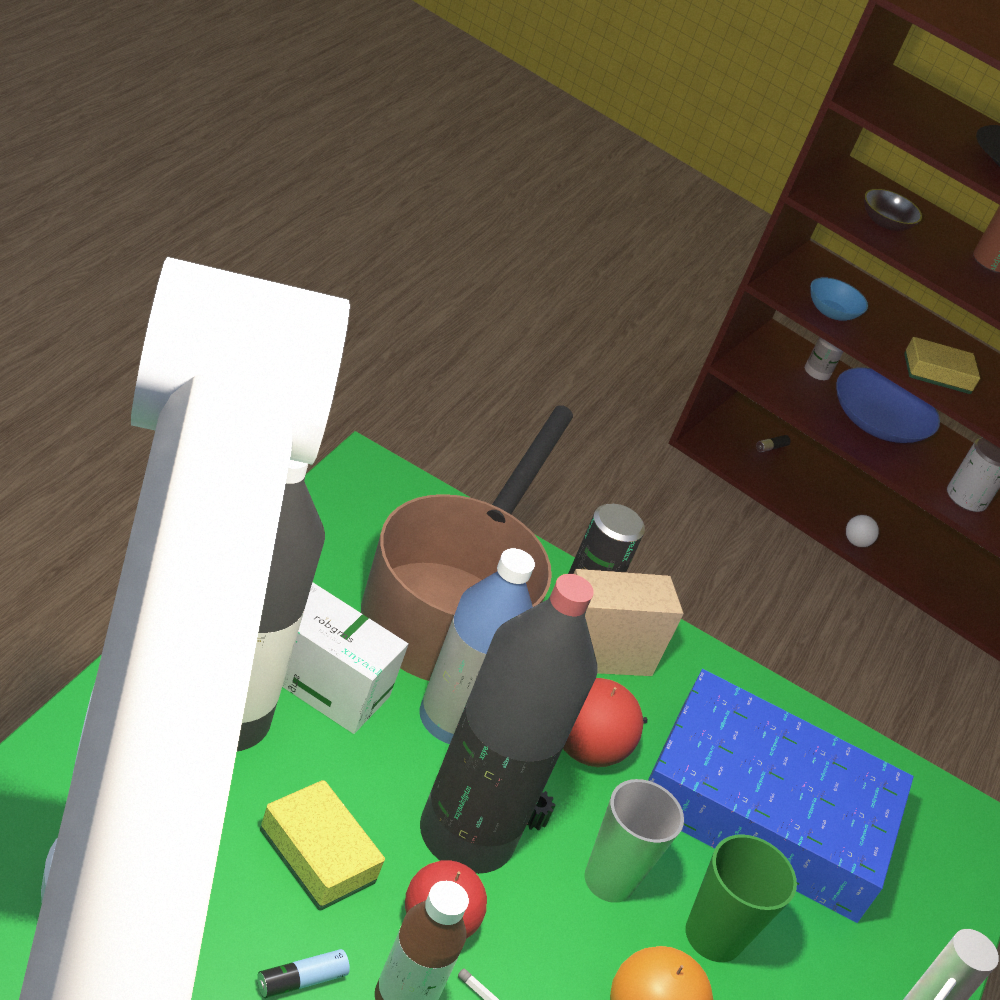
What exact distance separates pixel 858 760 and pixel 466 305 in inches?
69.23

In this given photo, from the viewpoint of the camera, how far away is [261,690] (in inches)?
55.41

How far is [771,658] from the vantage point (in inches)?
105.13

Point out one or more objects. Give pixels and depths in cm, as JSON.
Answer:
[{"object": "box", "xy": [784, 791], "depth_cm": 152.5}, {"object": "pot", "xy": [452, 555], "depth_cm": 169.3}]

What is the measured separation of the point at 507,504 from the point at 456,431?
4.041 feet

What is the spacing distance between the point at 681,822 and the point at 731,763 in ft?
0.489

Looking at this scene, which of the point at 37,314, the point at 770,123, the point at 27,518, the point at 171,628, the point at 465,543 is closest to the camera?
the point at 171,628

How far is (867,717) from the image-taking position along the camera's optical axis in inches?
103.55

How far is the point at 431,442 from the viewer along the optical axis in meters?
2.836

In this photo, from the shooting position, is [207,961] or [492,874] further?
[492,874]

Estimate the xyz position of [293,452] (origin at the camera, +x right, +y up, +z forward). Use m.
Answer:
(-0.112, 0.026, 0.894)

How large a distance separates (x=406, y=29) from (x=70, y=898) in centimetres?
352.2

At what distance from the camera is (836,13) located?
138.28 inches

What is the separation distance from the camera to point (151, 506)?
0.822m

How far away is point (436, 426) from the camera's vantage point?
9.426 feet

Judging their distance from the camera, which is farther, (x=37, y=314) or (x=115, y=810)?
(x=37, y=314)

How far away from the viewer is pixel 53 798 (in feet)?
4.480

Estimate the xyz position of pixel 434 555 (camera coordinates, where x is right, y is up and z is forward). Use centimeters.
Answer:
(-6.7, -5.7, 169.1)
